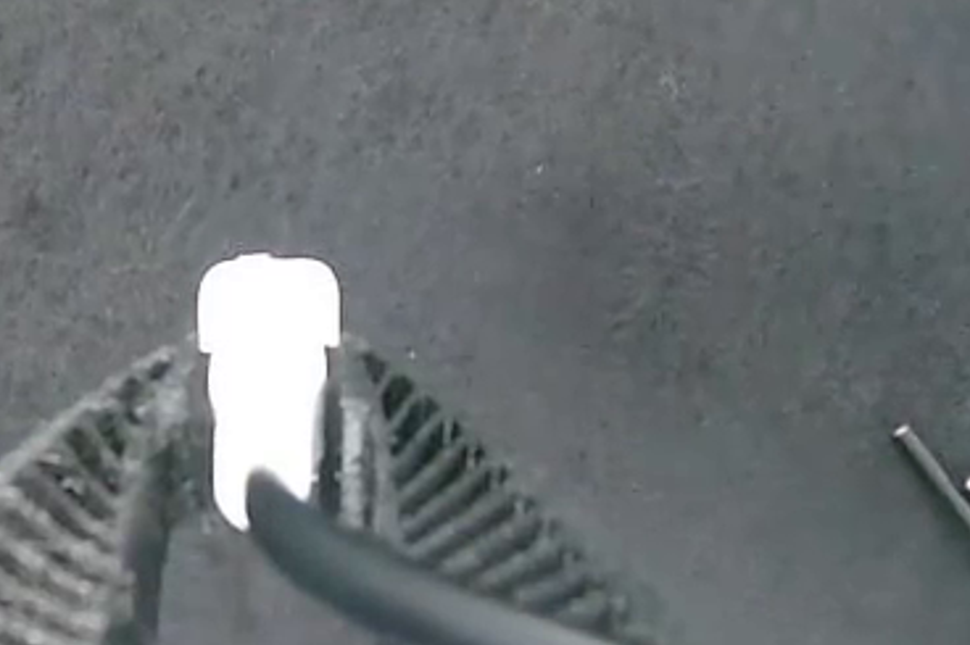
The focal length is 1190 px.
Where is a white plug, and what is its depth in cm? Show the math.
Pixel: (270, 311)
Edge pixels: (209, 390), (322, 390)
Apparent size = 322 - 209 = 113 px
Actual size: about 1.2 cm
Distance = focal length * actual size / apparent size = 1190 * 1.2 / 113 = 12.6 cm
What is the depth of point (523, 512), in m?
0.103
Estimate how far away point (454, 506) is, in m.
0.104
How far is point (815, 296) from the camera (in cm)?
20.9
